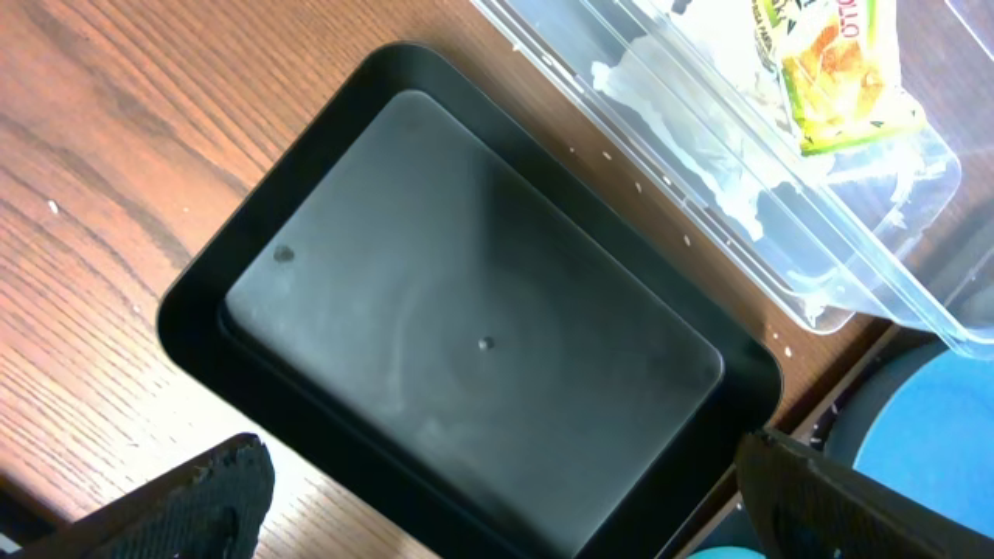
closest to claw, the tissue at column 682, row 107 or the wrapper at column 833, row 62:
The tissue.
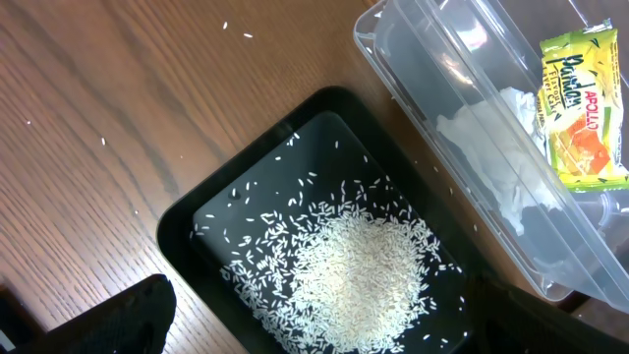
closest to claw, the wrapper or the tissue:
The tissue.
